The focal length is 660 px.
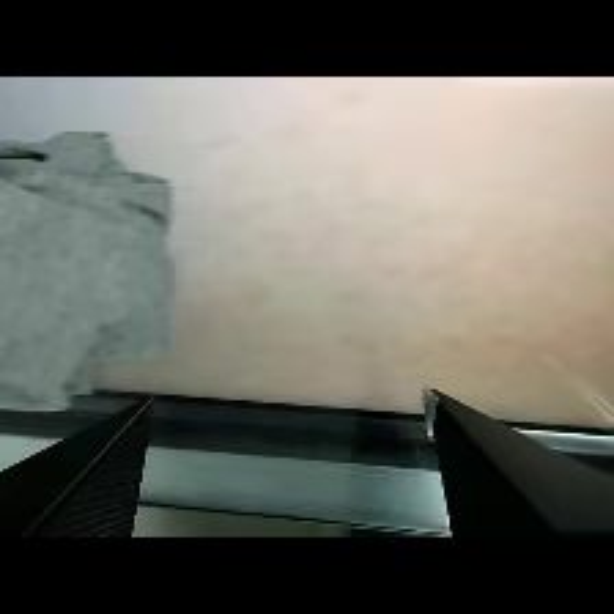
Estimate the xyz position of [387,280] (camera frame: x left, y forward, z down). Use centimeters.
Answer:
(-5.9, 38.5, -2.2)

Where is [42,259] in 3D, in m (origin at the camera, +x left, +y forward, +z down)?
(0.148, 0.399, -0.036)

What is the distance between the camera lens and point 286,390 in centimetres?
40.5

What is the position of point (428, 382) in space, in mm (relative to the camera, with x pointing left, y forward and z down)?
(-86, 397, 39)

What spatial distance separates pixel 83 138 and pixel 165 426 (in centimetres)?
18.1

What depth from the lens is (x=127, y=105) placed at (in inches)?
14.70

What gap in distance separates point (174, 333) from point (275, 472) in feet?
0.358

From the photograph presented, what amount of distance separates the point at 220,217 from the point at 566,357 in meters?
0.220

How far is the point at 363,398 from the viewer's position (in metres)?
0.402

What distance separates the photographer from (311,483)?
0.415 meters

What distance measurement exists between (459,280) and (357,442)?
0.382 ft

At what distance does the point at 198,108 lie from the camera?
370 millimetres

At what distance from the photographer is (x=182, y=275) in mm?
393

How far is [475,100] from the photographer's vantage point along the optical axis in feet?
1.161

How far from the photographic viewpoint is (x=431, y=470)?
0.408m

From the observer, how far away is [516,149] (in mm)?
362

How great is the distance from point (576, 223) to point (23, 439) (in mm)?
366

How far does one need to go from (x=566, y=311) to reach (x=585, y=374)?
0.138 ft
